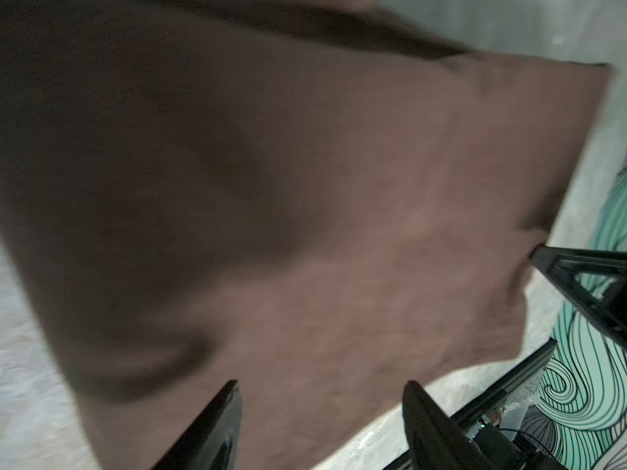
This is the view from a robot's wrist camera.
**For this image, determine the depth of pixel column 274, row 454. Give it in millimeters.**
145

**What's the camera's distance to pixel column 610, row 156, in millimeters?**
376

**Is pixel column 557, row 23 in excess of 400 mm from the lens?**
nope

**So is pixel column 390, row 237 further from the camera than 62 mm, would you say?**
yep

